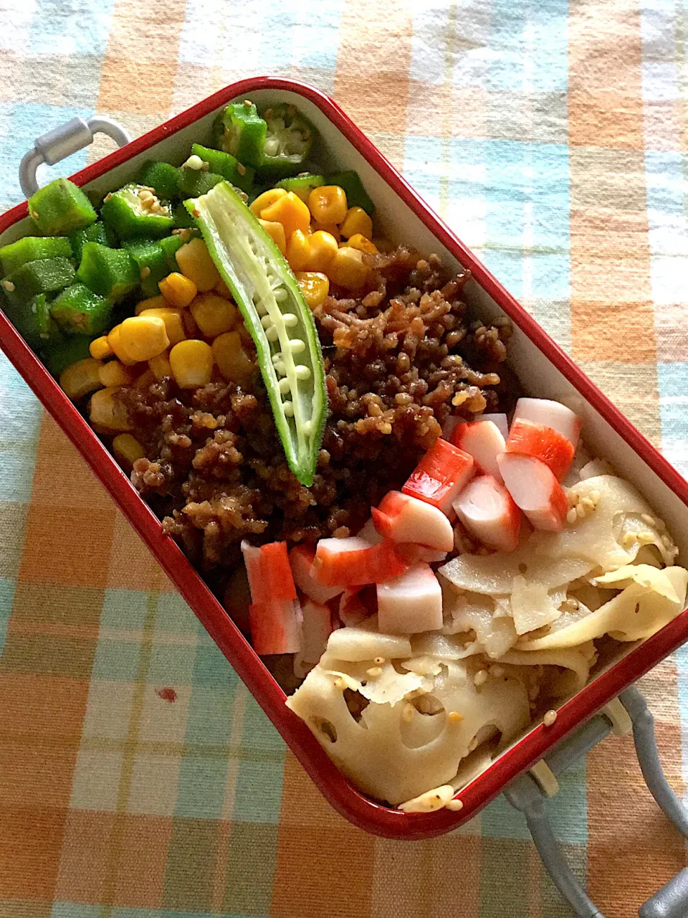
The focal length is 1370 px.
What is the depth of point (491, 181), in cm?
40.3
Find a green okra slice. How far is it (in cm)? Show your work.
Pixel: (269, 322)
Endpoints: (220, 184), (311, 482)
Size in the image = sqrt((311 - 220)^2 + (482 - 184)^2) = 312 px
Physical size: about 7.4 cm
Distance from the camera = focal length * physical size / size in the image = 1370 * 7.4 / 312 = 32.5 cm
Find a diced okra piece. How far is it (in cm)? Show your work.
Pixel: (137, 213)
Endpoints: (103, 205), (172, 221)
Size in the image = sqrt((172 - 103)^2 + (221 - 205)^2) = 71 px
Physical size: about 1.8 cm
Distance from the camera = focal length * physical size / size in the image = 1370 * 1.8 / 71 = 34.7 cm
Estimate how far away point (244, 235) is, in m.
0.332
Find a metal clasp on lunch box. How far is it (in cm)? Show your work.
Pixel: (65, 146)
Endpoints: (19, 171), (115, 121)
Size in the image = sqrt((115 - 19)^2 + (171 - 121)^2) = 108 px
Physical size: about 2.8 cm
Distance from the camera = focal length * physical size / size in the image = 1370 * 2.8 / 108 = 35.5 cm
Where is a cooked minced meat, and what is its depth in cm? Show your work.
Pixel: (365, 424)
Endpoints: (159, 512), (505, 322)
Size in the image = sqrt((505 - 159)^2 + (512 - 322)^2) = 395 px
Physical size: about 9.4 cm
Distance from the camera = focal length * physical size / size in the image = 1370 * 9.4 / 395 = 32.6 cm
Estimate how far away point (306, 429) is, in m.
0.316
